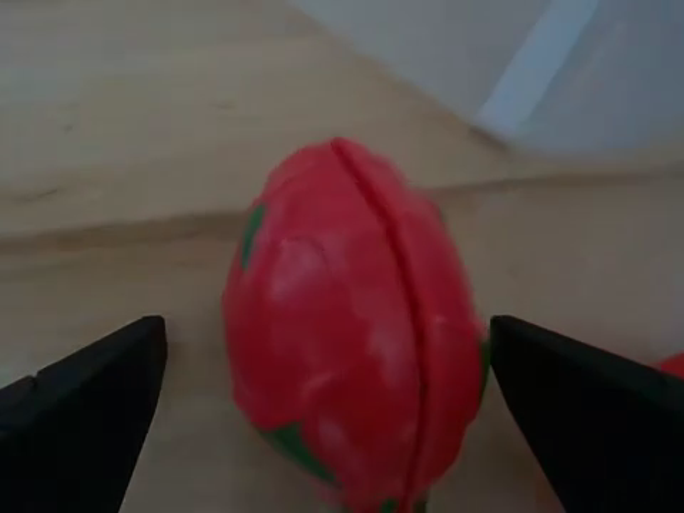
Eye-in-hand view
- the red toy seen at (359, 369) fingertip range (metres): 0.034
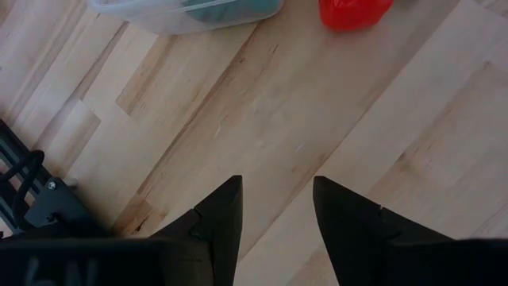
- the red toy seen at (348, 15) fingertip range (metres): 0.171
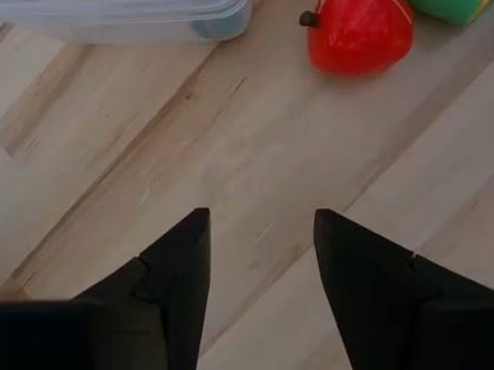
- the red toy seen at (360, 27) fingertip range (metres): 0.142
